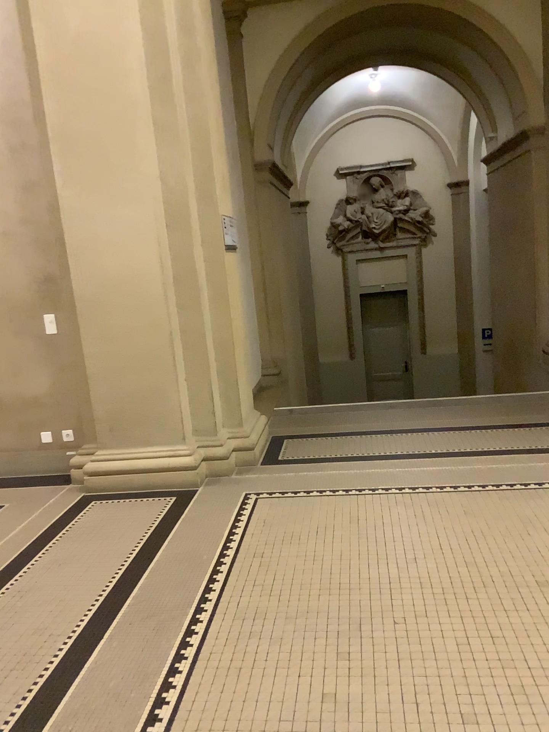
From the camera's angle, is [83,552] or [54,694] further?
[83,552]

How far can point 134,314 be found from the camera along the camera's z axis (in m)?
4.07

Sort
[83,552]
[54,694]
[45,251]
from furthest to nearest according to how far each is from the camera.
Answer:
[45,251] → [83,552] → [54,694]

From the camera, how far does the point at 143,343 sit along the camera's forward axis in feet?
13.4

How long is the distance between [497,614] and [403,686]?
0.56 meters

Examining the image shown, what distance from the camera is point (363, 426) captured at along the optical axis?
496cm

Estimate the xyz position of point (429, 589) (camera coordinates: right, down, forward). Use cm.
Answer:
(67, 100, 262)

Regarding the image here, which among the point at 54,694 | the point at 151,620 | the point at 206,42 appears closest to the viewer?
the point at 54,694

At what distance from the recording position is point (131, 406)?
418cm

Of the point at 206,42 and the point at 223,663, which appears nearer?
the point at 223,663

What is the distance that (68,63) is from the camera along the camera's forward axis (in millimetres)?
3836

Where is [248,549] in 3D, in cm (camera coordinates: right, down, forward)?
(-13, 99, 315)

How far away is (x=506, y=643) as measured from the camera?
2223 millimetres

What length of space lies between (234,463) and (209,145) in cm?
227

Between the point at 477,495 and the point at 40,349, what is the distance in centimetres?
324

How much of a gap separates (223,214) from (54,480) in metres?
2.39

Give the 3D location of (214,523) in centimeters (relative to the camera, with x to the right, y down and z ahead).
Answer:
(-34, 95, 350)

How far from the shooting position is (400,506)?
3.52 m

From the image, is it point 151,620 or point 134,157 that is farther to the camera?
point 134,157

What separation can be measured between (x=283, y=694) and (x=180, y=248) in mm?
2885

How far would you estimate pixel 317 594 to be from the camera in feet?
8.75

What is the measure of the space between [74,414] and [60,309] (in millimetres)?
815

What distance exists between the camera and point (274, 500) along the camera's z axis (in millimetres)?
3783
